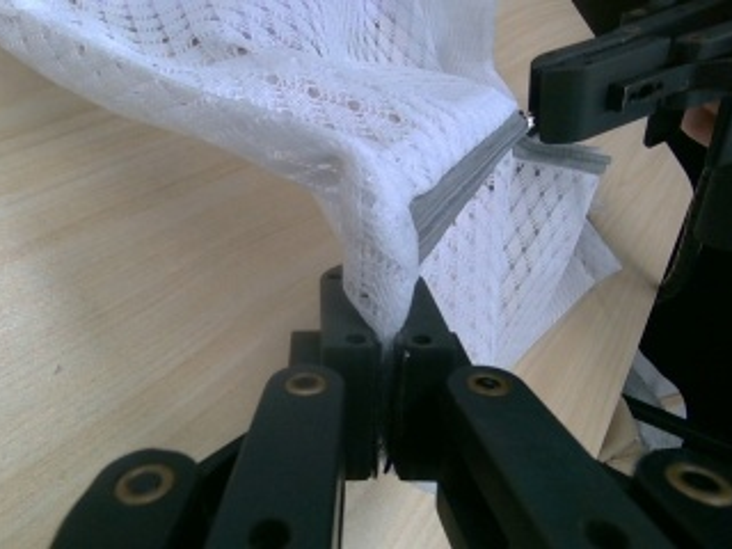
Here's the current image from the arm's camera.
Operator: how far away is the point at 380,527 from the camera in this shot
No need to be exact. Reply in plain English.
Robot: It's about 16 centimetres away.
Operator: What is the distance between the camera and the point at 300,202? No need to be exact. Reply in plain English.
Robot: 18 centimetres from the camera.
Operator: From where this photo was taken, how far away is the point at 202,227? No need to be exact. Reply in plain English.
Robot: It's about 15 centimetres away.
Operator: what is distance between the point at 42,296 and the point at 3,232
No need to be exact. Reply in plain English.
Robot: Looks like 2 centimetres.
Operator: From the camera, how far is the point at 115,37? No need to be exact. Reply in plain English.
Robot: Around 14 centimetres.
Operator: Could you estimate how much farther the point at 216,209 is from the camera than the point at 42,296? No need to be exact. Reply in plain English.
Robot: The gap is 4 centimetres.
